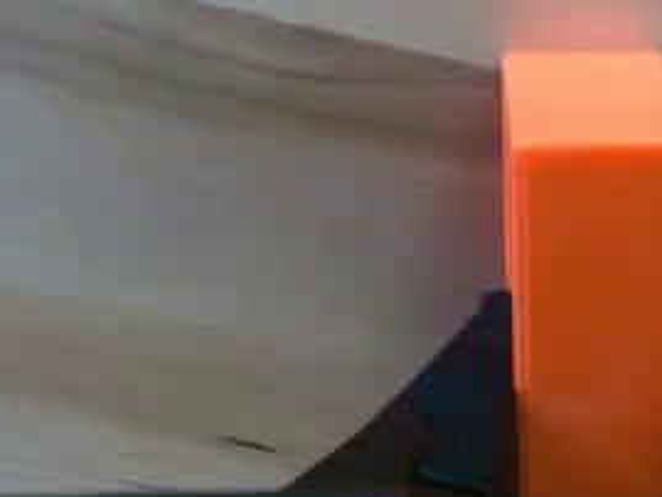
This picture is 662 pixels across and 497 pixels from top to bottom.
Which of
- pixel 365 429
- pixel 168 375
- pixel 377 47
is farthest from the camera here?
pixel 168 375

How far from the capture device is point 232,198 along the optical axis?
10.9 cm

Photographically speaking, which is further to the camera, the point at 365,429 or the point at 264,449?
the point at 264,449

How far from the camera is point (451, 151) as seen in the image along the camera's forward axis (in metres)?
0.100

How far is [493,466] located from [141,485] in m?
0.080

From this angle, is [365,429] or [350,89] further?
[350,89]

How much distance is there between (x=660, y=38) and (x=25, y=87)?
77mm

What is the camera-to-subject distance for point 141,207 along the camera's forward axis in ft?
0.366

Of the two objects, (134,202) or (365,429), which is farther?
(134,202)

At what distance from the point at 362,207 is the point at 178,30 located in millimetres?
31

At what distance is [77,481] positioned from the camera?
135mm

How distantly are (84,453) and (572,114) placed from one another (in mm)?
93

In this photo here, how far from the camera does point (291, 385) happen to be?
4.76 inches

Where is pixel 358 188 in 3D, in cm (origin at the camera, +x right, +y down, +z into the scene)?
(0.4, -0.8, 10.5)

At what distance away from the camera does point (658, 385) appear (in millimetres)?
75

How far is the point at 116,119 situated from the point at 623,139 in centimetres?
6.5

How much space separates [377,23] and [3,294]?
0.209 ft

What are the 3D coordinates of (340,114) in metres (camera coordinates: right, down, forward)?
(0.001, -0.017, 0.101)

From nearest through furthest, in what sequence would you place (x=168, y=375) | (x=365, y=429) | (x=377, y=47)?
1. (x=365, y=429)
2. (x=377, y=47)
3. (x=168, y=375)

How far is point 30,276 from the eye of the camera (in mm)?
119

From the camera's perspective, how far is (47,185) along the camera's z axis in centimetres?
11.2

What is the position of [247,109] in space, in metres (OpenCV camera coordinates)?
(-0.010, -0.017, 0.103)

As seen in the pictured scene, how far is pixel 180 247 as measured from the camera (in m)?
0.113
